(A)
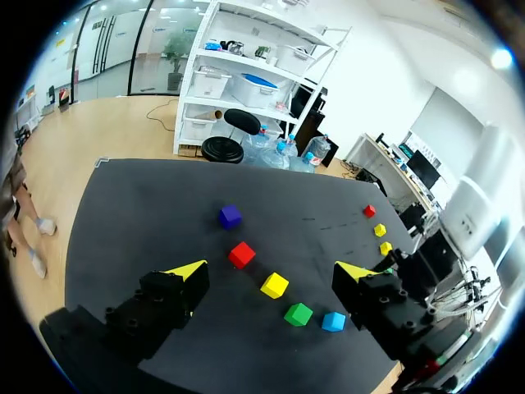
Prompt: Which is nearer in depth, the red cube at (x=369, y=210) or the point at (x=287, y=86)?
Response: The red cube at (x=369, y=210).

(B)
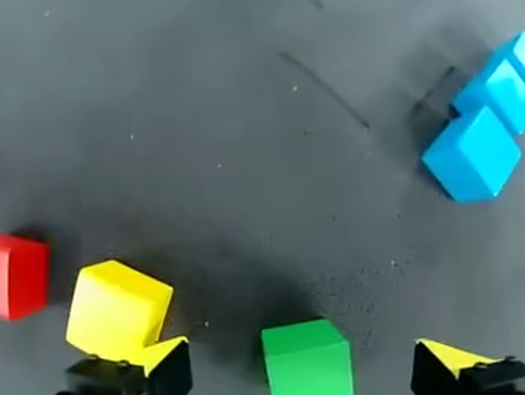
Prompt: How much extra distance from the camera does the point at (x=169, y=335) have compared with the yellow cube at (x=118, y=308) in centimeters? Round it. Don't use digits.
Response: Three centimetres.

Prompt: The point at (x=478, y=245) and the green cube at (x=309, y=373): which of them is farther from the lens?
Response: The point at (x=478, y=245).

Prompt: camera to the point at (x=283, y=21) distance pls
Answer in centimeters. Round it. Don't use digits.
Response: Fourteen centimetres.

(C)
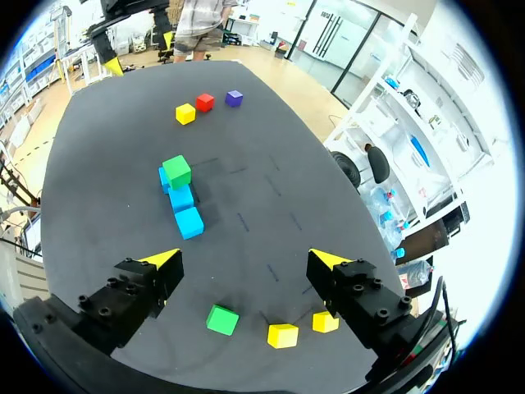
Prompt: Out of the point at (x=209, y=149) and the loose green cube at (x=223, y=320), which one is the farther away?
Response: The point at (x=209, y=149).

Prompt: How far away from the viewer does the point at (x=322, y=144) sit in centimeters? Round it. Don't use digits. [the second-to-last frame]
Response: Thirteen centimetres.

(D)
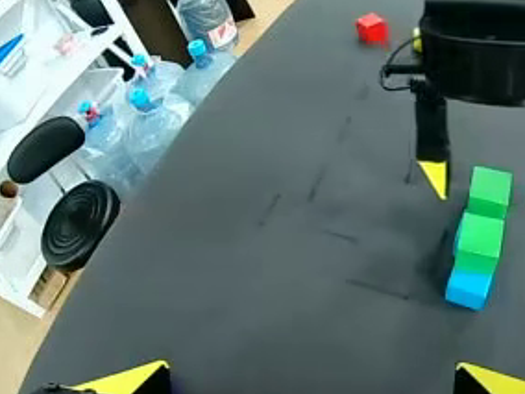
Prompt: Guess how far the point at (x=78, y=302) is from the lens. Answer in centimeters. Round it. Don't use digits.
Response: Thirty-nine centimetres.

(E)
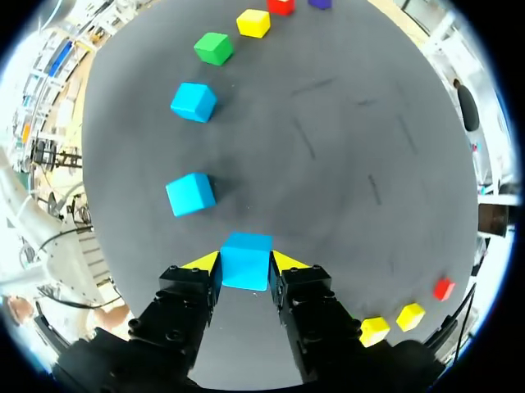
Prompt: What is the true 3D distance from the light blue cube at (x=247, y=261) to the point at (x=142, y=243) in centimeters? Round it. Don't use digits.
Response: Sixteen centimetres.

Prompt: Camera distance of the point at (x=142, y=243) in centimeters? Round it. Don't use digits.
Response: Eighteen centimetres.

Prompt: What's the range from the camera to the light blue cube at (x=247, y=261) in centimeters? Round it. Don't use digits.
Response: Ten centimetres.

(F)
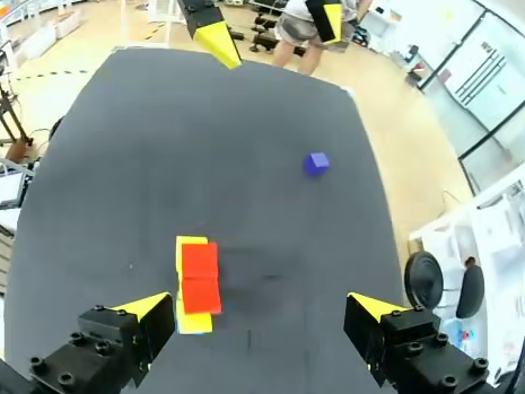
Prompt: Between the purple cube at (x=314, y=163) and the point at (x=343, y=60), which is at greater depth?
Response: The point at (x=343, y=60).

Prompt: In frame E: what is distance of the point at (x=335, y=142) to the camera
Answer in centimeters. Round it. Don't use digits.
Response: Fifteen centimetres.

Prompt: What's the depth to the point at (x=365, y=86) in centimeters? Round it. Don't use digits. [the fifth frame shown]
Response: Fourteen centimetres.

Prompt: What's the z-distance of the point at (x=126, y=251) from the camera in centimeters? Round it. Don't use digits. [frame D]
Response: Forty-one centimetres.

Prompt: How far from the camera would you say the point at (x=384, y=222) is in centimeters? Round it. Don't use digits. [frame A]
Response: Sixty centimetres.

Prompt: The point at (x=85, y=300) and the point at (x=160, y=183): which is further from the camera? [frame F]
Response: The point at (x=160, y=183).

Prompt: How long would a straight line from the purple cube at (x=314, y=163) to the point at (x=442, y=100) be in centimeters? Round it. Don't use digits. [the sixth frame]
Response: Three hundred fifty-eight centimetres.

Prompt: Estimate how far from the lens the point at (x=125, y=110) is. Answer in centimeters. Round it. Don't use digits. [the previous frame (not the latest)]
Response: Eighteen centimetres.

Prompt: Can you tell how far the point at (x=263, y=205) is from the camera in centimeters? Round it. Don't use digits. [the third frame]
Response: Twenty-eight centimetres.

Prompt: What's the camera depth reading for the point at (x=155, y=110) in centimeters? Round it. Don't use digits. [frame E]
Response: Seventeen centimetres.

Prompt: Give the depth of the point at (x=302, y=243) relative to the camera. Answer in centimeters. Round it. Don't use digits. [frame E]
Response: Fifteen centimetres.

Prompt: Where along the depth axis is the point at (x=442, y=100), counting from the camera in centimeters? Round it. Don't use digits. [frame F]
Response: Two hundred fifty-four centimetres.

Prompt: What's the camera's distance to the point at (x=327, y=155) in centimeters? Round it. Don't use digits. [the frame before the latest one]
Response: Fifteen centimetres.

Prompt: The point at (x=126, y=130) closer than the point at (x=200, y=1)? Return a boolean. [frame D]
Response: True

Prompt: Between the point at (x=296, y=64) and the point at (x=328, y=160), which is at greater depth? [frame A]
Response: The point at (x=328, y=160).

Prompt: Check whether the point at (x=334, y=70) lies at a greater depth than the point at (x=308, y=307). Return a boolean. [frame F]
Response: True

